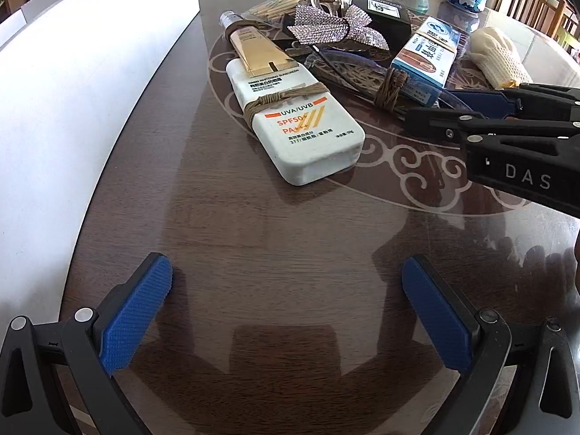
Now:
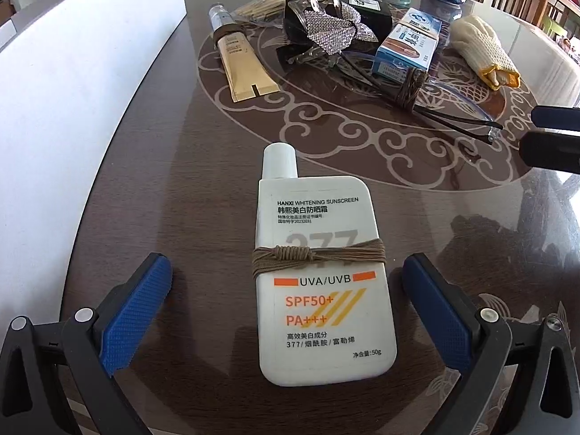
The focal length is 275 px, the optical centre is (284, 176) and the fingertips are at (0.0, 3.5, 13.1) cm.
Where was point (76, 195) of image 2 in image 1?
[77, 200]
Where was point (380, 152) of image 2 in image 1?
[394, 170]
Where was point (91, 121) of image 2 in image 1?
[95, 123]
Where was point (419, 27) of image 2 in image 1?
[436, 38]
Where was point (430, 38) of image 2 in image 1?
[448, 51]
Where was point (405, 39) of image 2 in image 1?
[421, 51]
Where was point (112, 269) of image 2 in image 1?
[113, 278]
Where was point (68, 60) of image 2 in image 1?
[73, 57]
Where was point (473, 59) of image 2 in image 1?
[491, 73]
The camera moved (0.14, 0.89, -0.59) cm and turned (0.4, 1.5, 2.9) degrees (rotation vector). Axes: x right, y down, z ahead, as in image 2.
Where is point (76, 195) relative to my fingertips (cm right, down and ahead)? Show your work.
Match in image 1: (77, 200)
Lens distortion: too large to triangulate
Estimated depth ≈ 12.3 cm
Right of the camera ≈ -11.9 cm
Down from the camera ≈ 1.1 cm
Offset = (right, down, depth) - fingertips = (-11.9, 1.1, 12.3) - (0.0, 3.5, 13.1) = (-11.9, -2.4, -0.8) cm
Would closing now pinch that exact spot? no
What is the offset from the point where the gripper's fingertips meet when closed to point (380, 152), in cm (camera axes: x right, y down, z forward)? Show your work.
Match in image 1: (394, 170)
Lens distortion: small
Corrected for the turn = (394, 170) rotated by (-0.4, -1.5, -2.9) degrees = (385, 167)
Shift in y = 167 - 152 = 15 px
Pixels from centre = 167 - 176 = -9 px
Depth = (focal length × move down - pixels from centre × move ahead) / shift = (275 × 0.89 - (-9) × (-0.59)) / 15 = (244.75 - 5.31) / 15 = 239.44 / 15 = 16.0 cm
Right of the camera ≈ 5.8 cm
Down from the camera ≈ -1.5 cm
Offset = (right, down, depth) - fingertips = (5.8, -1.5, 16.0) - (0.0, 3.5, 13.1) = (5.8, -5.0, 2.9) cm
Would closing now pinch that exact spot? no
